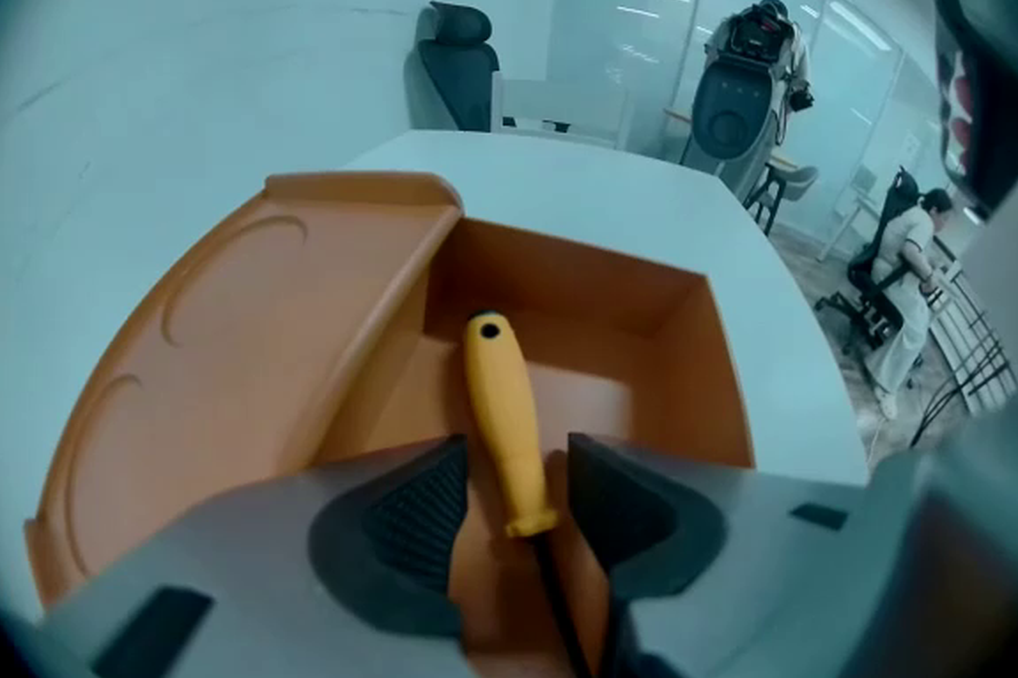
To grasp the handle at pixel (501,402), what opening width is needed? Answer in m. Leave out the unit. 0.021
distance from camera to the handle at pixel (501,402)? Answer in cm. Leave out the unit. 9.7
